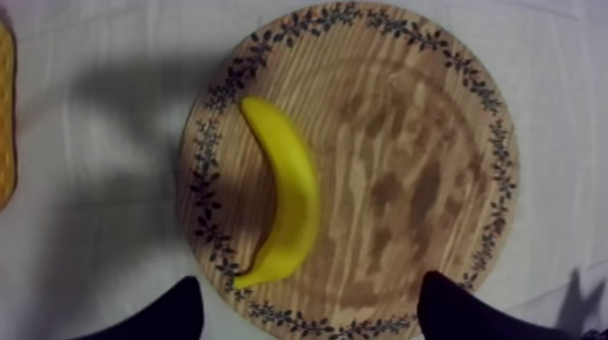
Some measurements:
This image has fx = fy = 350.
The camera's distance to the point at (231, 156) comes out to 31 centimetres.
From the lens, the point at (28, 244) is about 28 centimetres away.
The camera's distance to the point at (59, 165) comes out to 28 centimetres.
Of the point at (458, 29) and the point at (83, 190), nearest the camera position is the point at (83, 190).
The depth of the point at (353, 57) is 32 centimetres.
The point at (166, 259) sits 31 centimetres from the camera.
